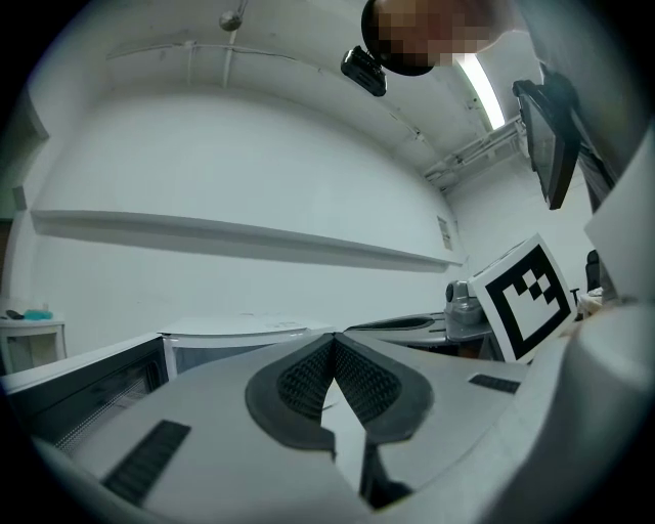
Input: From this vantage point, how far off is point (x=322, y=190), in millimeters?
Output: 1056 mm
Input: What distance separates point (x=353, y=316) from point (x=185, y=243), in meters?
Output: 1.206 m
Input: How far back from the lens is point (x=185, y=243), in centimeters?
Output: 69.7 cm
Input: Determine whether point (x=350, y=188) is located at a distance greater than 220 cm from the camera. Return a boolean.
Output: false
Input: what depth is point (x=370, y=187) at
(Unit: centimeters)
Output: 134.1 cm
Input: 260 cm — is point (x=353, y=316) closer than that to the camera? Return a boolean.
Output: true
